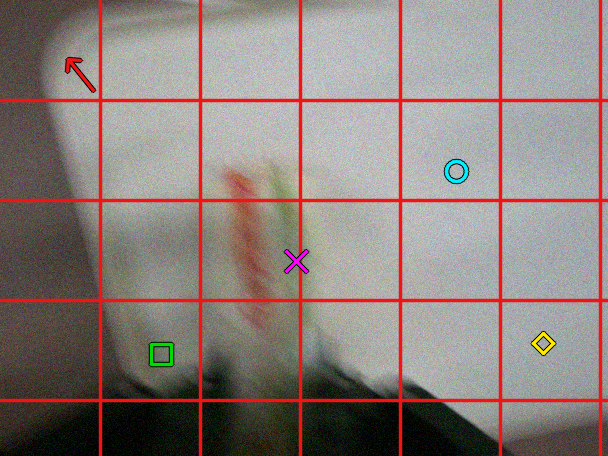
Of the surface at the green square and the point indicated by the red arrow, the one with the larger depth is the surface at the green square.
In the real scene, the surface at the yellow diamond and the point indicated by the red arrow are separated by 31.8 cm, point to point.
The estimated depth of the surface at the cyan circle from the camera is 21.1 cm.
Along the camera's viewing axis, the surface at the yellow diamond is 23.6 cm out.
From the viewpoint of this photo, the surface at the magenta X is 15.5 cm away.
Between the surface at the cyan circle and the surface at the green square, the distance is 20.1 cm.
